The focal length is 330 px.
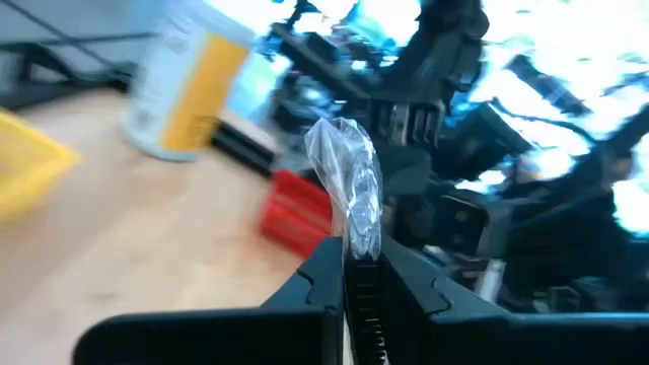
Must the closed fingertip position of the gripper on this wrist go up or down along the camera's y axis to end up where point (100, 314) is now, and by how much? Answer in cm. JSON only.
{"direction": "down", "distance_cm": 8.4}

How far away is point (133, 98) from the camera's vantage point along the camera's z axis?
427 millimetres

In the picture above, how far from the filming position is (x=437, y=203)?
253 millimetres

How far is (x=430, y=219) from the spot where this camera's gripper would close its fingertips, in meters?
0.160

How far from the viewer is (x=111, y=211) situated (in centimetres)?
33.9

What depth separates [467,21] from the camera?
36.7cm

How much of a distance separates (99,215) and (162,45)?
0.206 meters

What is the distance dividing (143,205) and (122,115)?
0.180 m

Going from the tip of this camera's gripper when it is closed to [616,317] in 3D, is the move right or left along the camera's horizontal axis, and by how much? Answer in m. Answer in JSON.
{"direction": "right", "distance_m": 0.021}

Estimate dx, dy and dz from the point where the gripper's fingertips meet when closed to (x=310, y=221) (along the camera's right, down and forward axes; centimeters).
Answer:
(-3.5, 3.4, 39.2)

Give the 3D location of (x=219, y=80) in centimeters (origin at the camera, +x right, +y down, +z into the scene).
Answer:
(-13.5, -13.3, 41.0)

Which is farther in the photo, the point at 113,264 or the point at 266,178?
the point at 266,178

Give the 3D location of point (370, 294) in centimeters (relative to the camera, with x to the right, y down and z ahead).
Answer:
(1.2, 2.9, 8.8)

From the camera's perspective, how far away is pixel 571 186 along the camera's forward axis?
1.878 ft

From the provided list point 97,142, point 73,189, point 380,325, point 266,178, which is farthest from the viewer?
point 266,178

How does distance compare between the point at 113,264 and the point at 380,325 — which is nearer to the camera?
the point at 380,325

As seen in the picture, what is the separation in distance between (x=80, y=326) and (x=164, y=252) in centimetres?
10.2

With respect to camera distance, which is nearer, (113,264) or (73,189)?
(113,264)

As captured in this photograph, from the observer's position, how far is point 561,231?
0.593m

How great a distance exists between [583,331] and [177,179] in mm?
460

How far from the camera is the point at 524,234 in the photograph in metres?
0.607

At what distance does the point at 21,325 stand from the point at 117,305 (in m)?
0.059

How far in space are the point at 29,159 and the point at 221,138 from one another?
28.6 centimetres

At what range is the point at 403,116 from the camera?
250 mm

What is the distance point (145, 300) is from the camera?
11.44 inches

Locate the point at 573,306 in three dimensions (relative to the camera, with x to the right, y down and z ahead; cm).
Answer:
(49.1, 24.0, 64.9)

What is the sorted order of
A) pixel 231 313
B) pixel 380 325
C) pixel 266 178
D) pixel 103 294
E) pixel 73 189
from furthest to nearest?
pixel 266 178, pixel 73 189, pixel 103 294, pixel 380 325, pixel 231 313
